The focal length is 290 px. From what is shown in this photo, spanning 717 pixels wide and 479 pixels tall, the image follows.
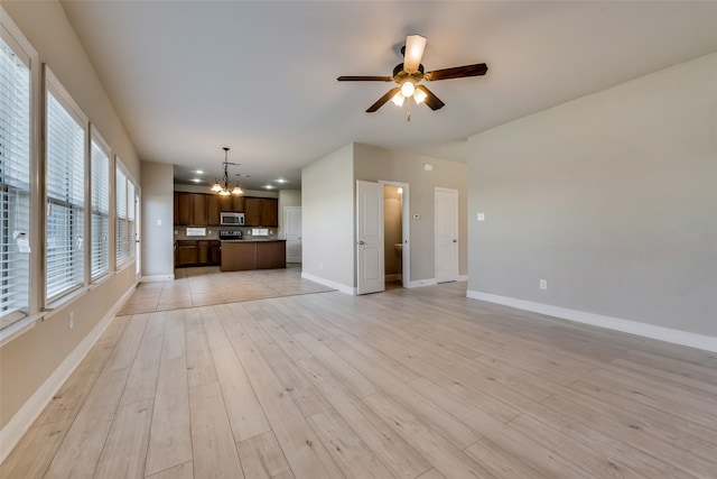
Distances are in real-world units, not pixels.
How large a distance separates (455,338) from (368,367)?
110 cm

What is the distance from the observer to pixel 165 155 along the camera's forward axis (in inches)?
231

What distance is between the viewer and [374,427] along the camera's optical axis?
1563 mm

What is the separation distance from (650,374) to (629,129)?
245 cm

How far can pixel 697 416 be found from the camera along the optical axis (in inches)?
65.3

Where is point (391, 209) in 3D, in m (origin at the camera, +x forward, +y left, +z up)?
(7.03, -0.80, 0.74)

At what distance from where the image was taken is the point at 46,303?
180 cm

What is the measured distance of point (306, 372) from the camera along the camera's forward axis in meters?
2.19

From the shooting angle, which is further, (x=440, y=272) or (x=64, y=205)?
(x=440, y=272)

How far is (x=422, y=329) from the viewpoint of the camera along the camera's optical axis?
319cm

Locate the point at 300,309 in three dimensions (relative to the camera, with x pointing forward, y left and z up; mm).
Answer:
(4027, 803, -967)

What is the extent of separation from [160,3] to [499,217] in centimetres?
437

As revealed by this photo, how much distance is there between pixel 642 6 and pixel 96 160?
16.3 ft

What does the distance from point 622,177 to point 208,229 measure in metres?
10.2

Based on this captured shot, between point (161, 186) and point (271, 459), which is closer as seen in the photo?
point (271, 459)

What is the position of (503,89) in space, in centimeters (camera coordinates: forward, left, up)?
(317, -159, 164)

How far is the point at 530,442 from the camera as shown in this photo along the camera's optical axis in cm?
146

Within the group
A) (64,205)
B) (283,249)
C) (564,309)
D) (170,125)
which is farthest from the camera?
(283,249)

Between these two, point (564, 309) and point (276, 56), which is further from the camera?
point (564, 309)

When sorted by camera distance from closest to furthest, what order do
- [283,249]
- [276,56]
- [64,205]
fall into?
[64,205] → [276,56] → [283,249]

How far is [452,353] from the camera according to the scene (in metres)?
2.53

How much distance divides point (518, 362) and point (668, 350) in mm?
1509

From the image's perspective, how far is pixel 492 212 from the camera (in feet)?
14.5
